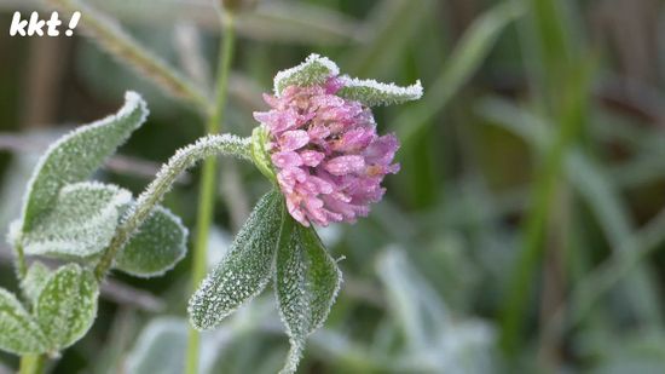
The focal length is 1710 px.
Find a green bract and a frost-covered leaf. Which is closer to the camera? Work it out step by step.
Green bract: pixel (241, 266), depth ≈ 26.4 cm
Frost-covered leaf: pixel (79, 156), depth ≈ 30.6 cm
Comparison: 26.4 < 30.6
Answer: green bract
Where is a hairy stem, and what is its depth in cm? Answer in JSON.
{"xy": [166, 185], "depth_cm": 26.9}
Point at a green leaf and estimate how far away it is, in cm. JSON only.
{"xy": [304, 285], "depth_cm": 27.2}
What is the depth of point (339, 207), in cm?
26.2
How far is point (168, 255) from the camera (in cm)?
30.1
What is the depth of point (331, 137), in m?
0.263
